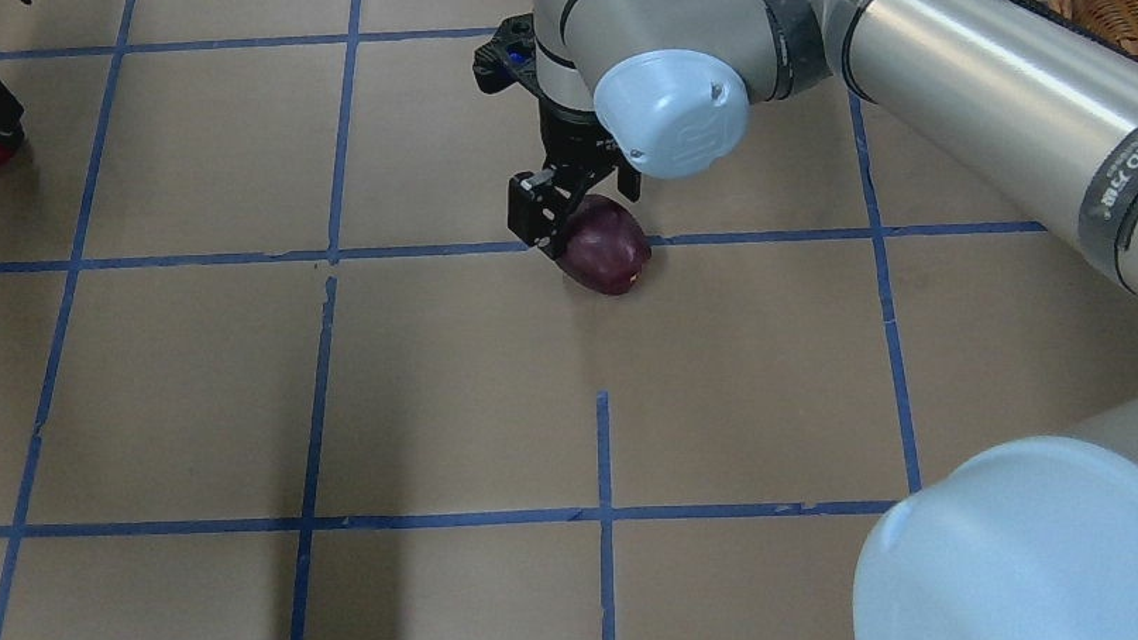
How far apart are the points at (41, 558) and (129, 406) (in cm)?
13.5
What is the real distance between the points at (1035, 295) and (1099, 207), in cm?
50.9
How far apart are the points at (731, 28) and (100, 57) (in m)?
0.734
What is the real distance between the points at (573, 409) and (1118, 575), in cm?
62.9
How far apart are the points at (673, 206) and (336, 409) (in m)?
0.346
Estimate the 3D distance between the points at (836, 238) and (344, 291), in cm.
43.8
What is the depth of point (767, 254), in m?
0.870
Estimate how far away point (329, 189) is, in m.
0.922
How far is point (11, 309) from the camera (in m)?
0.892
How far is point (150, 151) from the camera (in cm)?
95.0
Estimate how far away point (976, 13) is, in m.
0.460
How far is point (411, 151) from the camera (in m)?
0.940
